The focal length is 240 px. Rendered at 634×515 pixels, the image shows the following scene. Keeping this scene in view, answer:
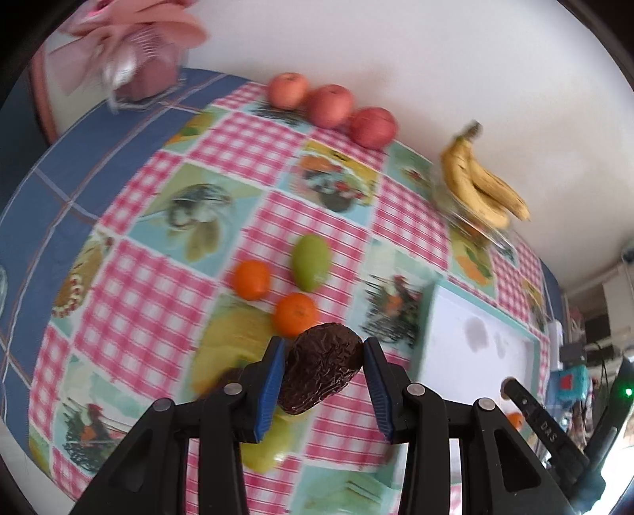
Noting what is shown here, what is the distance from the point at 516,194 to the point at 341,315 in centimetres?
36.5

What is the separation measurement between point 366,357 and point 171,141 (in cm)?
34.0

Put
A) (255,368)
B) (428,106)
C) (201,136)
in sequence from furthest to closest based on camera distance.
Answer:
(428,106), (201,136), (255,368)

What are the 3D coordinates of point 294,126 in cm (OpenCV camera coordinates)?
(-4.0, -22.9, 31.3)

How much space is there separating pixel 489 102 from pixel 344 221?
0.36 metres

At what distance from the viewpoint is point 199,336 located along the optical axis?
18.6 centimetres

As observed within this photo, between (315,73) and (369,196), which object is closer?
(369,196)

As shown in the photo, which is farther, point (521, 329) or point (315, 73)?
point (315, 73)

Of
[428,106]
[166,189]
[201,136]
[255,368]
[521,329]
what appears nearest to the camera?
[255,368]

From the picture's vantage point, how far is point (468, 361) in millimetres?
260

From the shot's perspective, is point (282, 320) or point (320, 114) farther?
point (320, 114)

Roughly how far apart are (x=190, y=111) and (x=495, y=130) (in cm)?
52.2

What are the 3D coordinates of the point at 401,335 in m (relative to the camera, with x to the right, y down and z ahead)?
(0.087, 0.061, 0.247)

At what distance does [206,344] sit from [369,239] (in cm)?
20.5

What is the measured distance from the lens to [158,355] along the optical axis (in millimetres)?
167

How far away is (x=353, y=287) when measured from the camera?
0.819ft

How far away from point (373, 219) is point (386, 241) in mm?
32

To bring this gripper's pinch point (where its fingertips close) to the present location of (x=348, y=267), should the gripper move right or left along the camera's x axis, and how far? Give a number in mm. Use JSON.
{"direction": "right", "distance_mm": 29}

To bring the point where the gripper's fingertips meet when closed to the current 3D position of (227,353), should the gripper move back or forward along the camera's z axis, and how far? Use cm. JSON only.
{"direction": "forward", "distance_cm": 5.8}

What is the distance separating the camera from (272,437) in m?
0.15

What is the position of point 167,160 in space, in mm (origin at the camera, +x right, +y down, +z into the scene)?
(-191, -147, 231)

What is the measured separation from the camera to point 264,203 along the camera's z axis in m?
0.25

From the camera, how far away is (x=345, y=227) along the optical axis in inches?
10.63

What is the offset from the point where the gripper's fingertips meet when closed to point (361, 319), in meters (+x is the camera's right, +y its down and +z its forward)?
(0.041, 0.006, 0.109)

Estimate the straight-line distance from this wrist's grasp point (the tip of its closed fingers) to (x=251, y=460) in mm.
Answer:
108

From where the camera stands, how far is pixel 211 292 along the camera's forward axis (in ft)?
0.66

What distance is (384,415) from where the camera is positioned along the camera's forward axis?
0.07m
